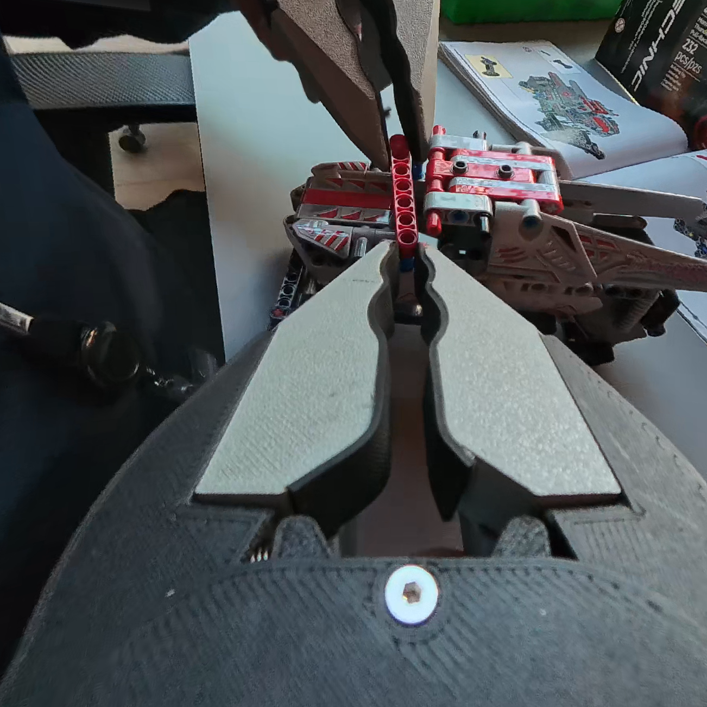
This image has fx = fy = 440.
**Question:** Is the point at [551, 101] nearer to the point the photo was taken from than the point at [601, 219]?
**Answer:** No.

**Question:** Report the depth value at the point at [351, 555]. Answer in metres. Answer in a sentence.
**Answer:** Measured from the camera, the point at [351, 555] is 0.171 metres away.

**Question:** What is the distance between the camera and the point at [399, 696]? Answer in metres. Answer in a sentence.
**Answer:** From the viewpoint of this photo, the point at [399, 696] is 0.047 metres away.

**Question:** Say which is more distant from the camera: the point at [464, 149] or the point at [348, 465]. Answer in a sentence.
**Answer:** Ranking the point at [464, 149] and the point at [348, 465] by depth, the farther comes out as the point at [464, 149].

